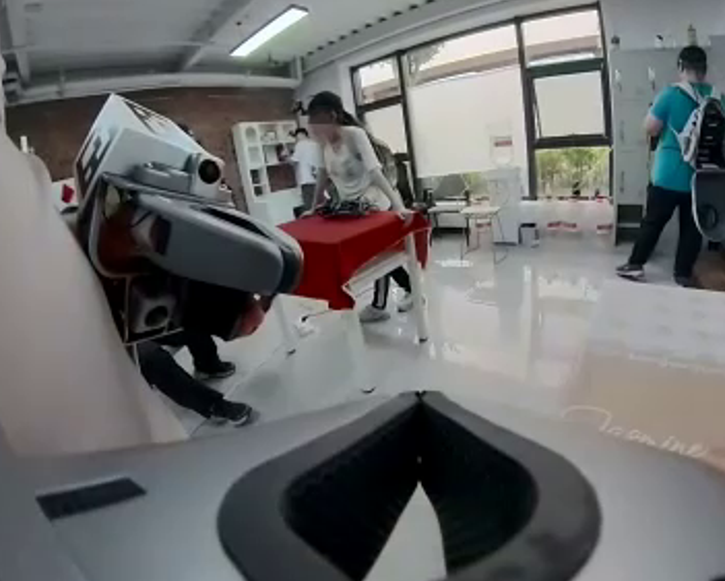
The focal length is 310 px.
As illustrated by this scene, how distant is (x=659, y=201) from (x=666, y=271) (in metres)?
0.730

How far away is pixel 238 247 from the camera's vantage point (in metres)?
0.152

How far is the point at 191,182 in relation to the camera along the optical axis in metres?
0.201

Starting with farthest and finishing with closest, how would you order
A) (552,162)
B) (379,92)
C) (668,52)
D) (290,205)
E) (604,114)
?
(290,205) → (379,92) → (552,162) → (604,114) → (668,52)

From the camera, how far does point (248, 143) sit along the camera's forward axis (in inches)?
169.72

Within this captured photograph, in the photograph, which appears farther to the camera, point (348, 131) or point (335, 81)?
point (335, 81)

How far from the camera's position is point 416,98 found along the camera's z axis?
12.359ft

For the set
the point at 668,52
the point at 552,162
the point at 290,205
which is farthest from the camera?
the point at 290,205

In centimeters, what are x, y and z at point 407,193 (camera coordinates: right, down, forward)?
(59.5, -131.8, 406.6)

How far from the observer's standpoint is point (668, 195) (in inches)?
53.67

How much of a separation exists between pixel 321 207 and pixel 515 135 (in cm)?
275.7

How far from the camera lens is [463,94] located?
330.5 cm

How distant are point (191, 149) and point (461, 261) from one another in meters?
3.010

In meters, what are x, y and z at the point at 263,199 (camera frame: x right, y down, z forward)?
(-1.529, -1.335, 4.604)

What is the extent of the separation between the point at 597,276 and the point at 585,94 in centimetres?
210.2

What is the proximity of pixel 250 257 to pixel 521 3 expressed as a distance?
394.2cm

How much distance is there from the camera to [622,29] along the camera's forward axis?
1.637 metres

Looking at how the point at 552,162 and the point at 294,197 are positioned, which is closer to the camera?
the point at 552,162

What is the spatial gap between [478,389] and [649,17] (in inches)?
140.08

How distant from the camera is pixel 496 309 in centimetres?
205.4

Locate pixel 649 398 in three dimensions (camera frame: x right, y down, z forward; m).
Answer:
(0.359, 0.156, 0.296)

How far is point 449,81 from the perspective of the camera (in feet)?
10.998

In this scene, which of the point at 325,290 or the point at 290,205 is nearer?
the point at 325,290
